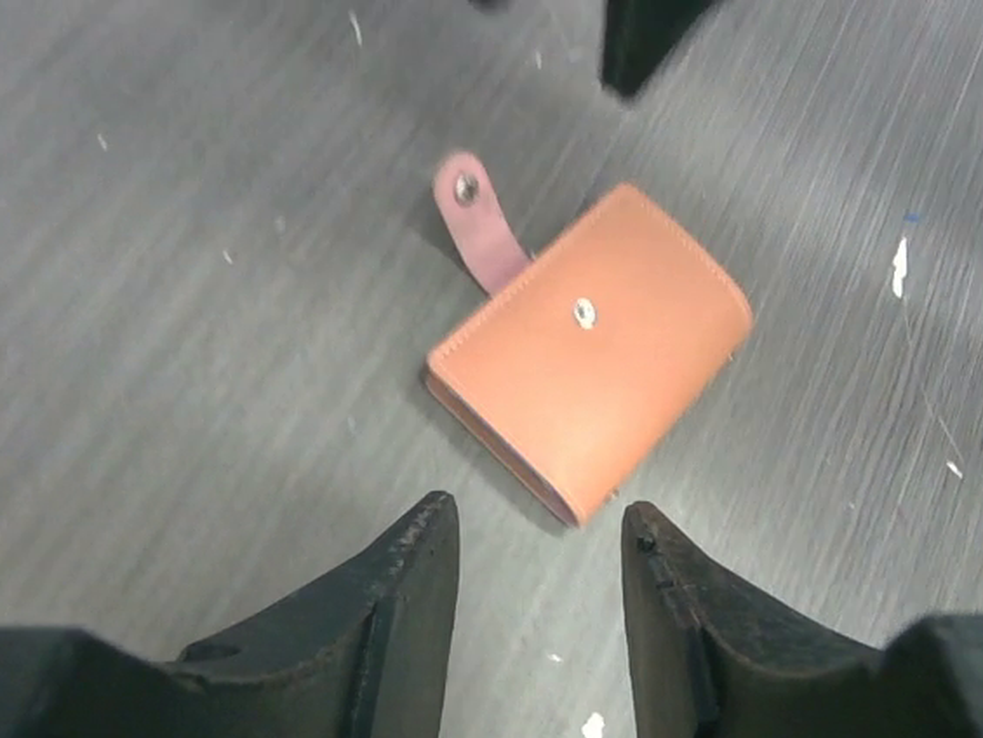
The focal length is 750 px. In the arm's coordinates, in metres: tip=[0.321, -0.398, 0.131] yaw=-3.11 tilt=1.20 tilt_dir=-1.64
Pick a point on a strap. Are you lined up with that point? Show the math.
Strap: pixel (491, 251)
Spot straight below the gripper: (463, 575)
Error right in the image: about 0.006 m
Error up in the image: about 0.116 m
Image right, in the arm's axes = (cos(yaw), sin(yaw)) = (cos(-3.11), sin(-3.11)) = (-1.000, -0.032)
Image up, in the arm's axes = (-sin(yaw), cos(yaw)) = (0.032, -1.000)
Move = error right * image right + error up * image up = 0.006 * (-1.000, -0.032) + 0.116 * (0.032, -1.000) = (-0.002, -0.116) m
Goal = tip + move = (0.321, -0.398) + (-0.002, -0.116) = (0.319, -0.514) m
Distance to move = sqrt((-0.002)^2 + (-0.116)^2) = 0.116 m
Lined up (within 0.02 m)? 0.116 >= 0.02, so no
